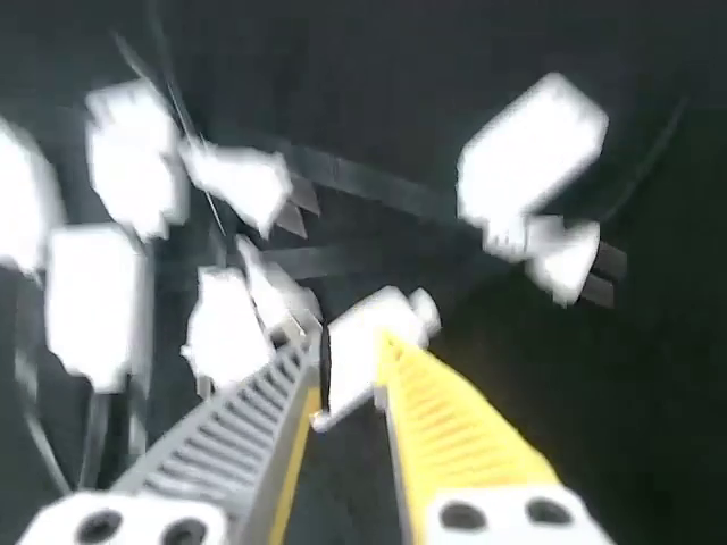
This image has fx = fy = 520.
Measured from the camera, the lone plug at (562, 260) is 19.2 cm away.
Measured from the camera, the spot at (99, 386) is 20.4 cm away.
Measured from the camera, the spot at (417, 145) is 21.1 cm away.
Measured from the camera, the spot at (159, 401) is 20.1 cm away.
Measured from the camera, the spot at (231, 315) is 19.4 cm away.
